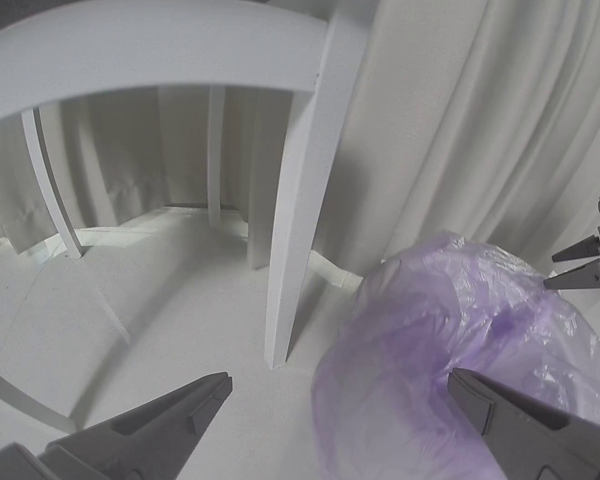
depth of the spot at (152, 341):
33.1 cm.
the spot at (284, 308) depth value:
22.7 cm.
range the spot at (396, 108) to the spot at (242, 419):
49.7 cm.
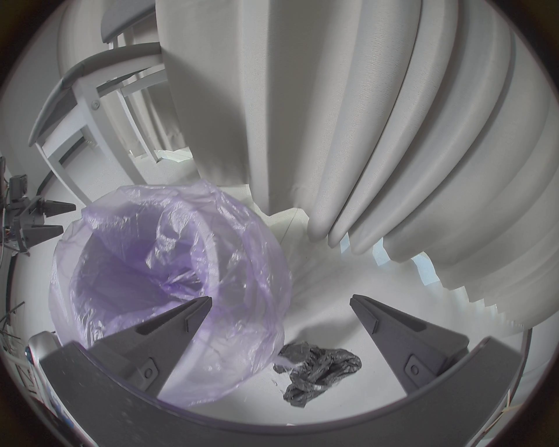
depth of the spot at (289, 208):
46.0 cm.
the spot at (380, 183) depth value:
19.6 cm.
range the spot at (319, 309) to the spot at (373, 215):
24.2 cm.
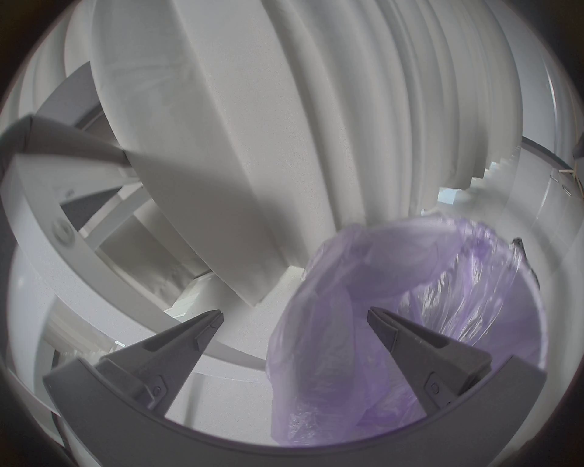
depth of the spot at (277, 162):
23.7 cm.
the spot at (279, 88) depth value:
16.0 cm.
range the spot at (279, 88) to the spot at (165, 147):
18.3 cm.
